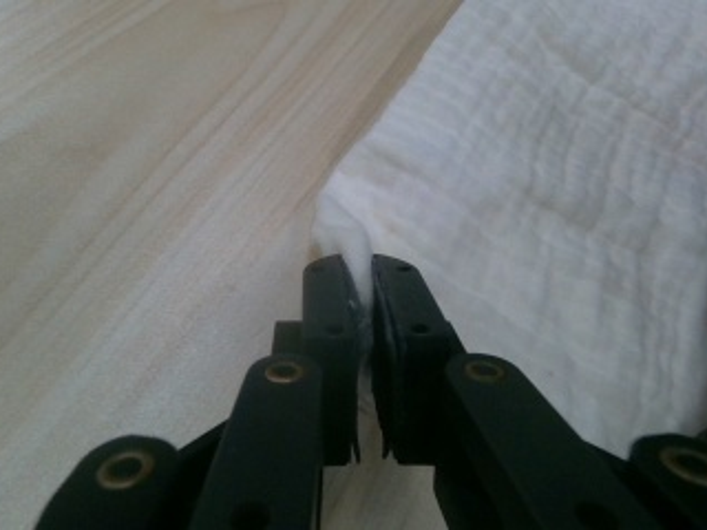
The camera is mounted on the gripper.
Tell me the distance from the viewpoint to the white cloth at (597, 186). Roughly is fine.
5 in.
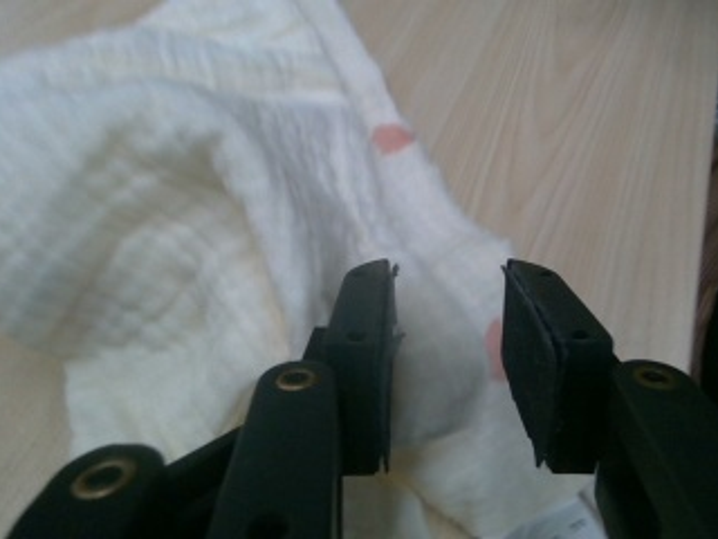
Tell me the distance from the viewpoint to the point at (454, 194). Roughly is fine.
7 in.
